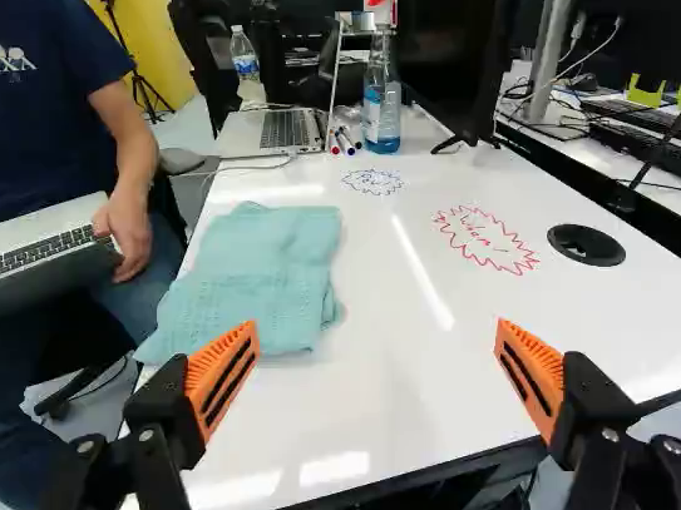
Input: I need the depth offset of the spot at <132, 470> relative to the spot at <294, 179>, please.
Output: Approx. -44.7 centimeters.
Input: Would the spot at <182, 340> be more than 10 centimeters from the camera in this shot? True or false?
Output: True.
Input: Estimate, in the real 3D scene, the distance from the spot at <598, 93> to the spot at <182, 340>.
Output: Approx. 137.1 centimeters.
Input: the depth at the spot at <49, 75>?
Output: Approx. 52.3 centimeters.
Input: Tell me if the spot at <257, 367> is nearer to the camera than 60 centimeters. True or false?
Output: True.
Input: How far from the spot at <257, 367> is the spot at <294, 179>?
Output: Approx. 36.9 centimeters.
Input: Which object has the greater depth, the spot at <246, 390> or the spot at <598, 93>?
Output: The spot at <598, 93>.
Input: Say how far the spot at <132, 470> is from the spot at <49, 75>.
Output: Approx. 68.7 centimeters.
